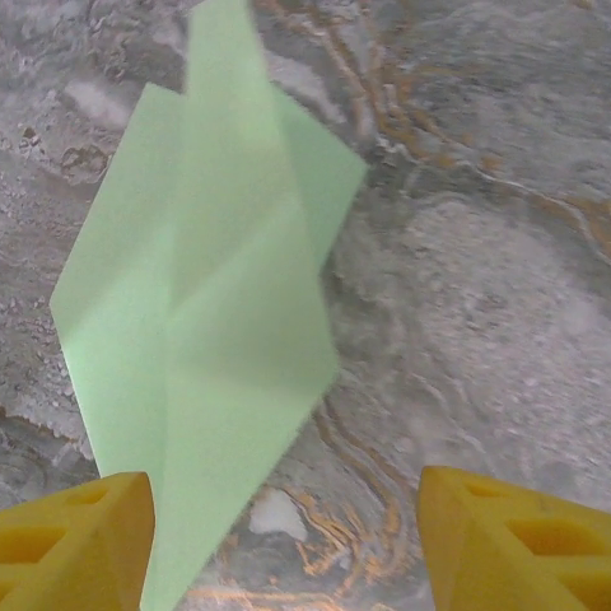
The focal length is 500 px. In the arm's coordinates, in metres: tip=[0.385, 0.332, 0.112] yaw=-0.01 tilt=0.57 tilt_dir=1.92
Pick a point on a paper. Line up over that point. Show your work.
Paper: pixel (190, 312)
Going straight down, the gripper lands at: (340, 424)
Gap right in the image ≈ -0.055 m
Gap up in the image ≈ 0.042 m
Image right, in the arm's axes = (cos(yaw), sin(yaw)) = (cos(-0.01), sin(-0.01)) = (1.000, -0.010)
Image up, in the arm's axes = (-sin(yaw), cos(yaw)) = (0.010, 1.000)
Move = gap right × image right + gap up × image up = -0.055 × (1.000, -0.010) + 0.042 × (0.010, 1.000) = (-0.055, 0.043) m
New position = tip + move = (0.385, 0.332) + (-0.055, 0.043) = (0.330, 0.375) m
Length of the move = √((-0.055)² + 0.043²) = 0.070 m
Already lined up (within 0.02 m)? 0.070 ≥ 0.02, so no
